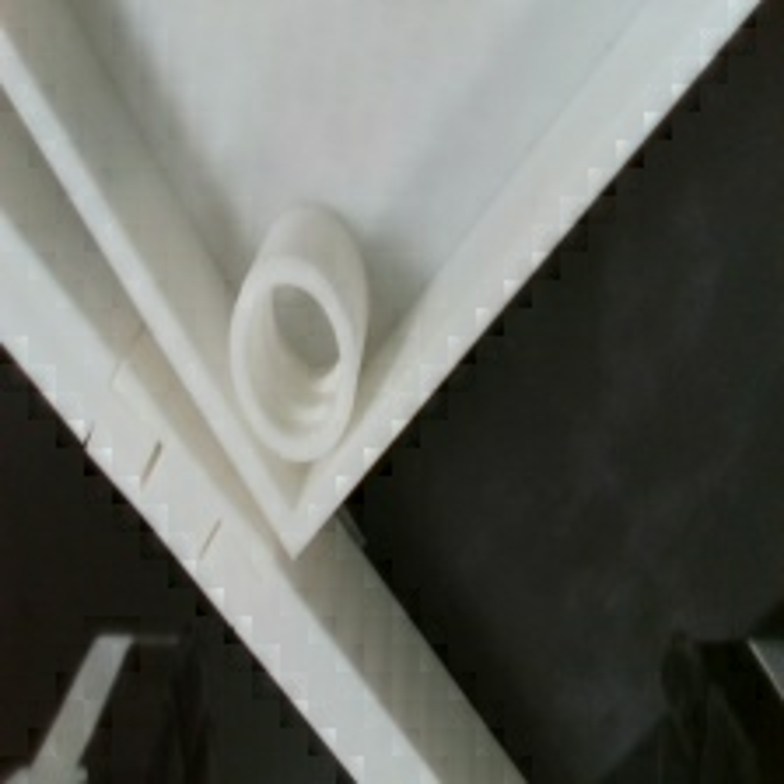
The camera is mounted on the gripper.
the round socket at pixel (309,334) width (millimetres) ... 33
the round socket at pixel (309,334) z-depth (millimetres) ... 162
